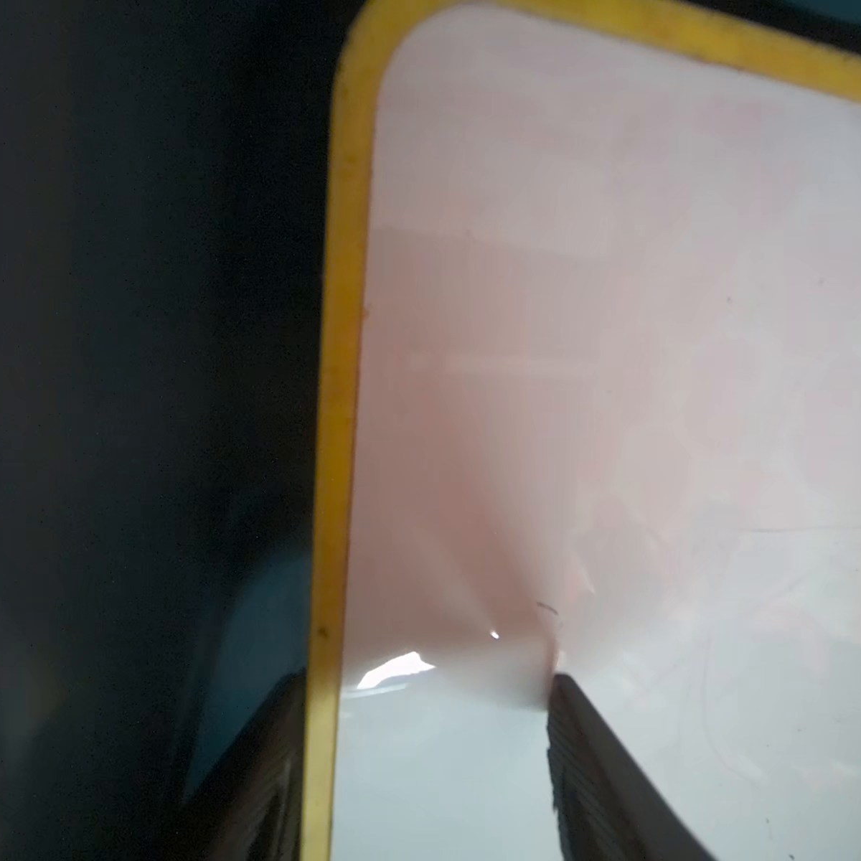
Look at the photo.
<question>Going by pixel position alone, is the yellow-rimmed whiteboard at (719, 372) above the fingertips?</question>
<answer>yes</answer>
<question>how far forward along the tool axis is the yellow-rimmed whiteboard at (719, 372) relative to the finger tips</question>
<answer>0.018 metres</answer>
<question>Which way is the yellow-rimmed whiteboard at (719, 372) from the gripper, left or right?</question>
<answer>right</answer>
